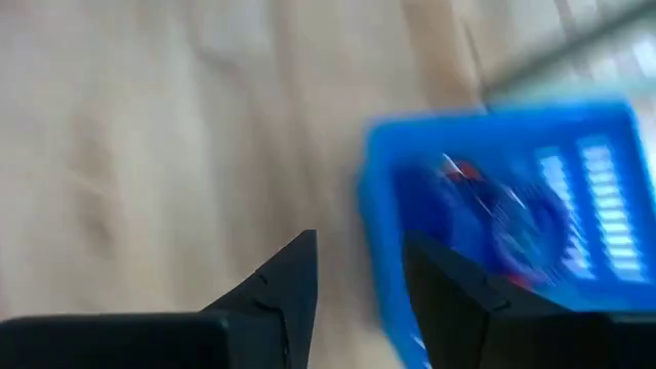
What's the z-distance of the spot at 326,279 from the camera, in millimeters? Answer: approx. 173 millimeters
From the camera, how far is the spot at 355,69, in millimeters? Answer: approx. 198 millimeters
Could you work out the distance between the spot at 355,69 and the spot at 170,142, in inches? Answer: approx. 4 inches
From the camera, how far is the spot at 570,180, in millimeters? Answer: approx. 212 millimeters
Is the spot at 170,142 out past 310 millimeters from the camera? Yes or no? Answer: no
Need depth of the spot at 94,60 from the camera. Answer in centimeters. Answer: approx. 16 centimeters
